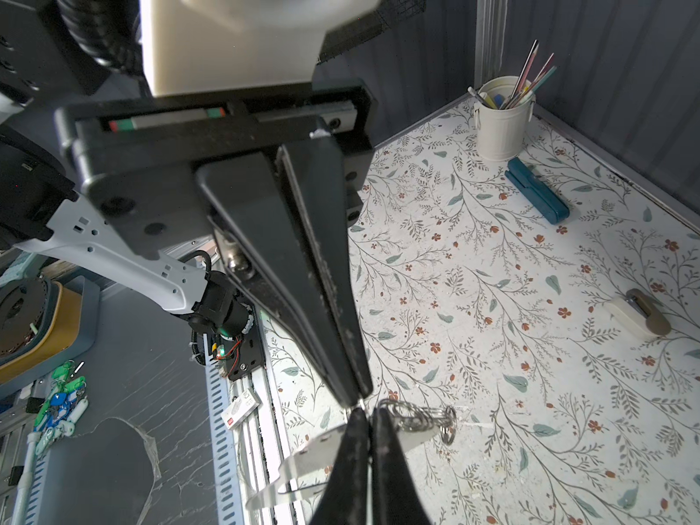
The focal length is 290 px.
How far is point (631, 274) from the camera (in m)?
0.451
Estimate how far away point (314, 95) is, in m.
0.113
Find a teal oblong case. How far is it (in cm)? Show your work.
Pixel: (537, 191)
Edges: (507, 163), (564, 219)
Apparent size = √((564 - 507)² + (219 - 163)²) = 80 px
Actual size ≈ 14.2 cm
Distance from the camera = focal length · actual size / apparent size = 290 · 14.2 / 80 = 51.5 cm
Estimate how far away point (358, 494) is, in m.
0.062
